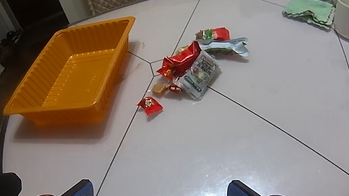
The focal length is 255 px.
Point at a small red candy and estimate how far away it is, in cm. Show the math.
Pixel: (150, 105)
Endpoints: (142, 98), (157, 113)
Apparent size = √((157 − 142)² + (113 − 98)²) = 21 px
True size ≈ 3.5 cm
Distance from the camera = focal length × true size / apparent size = 255 × 3.5 / 21 = 42.5 cm
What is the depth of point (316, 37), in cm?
46.4
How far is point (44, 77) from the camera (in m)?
0.52
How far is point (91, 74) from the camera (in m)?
0.53
